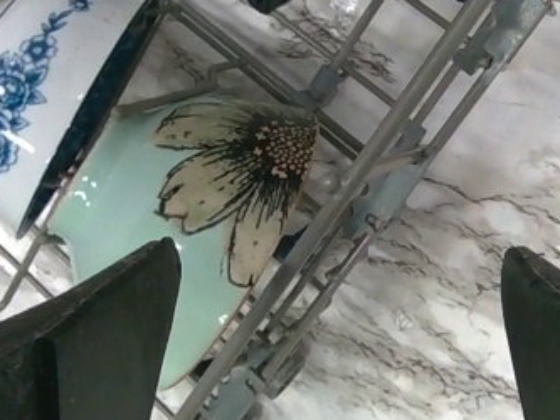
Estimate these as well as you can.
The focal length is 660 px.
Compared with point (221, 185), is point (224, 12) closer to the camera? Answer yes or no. no
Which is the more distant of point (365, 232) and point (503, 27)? point (365, 232)
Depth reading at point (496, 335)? 30.4 cm
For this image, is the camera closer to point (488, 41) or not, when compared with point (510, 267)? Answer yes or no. no
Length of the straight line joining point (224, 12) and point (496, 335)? 21.1 cm
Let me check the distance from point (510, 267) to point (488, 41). 10.1 cm
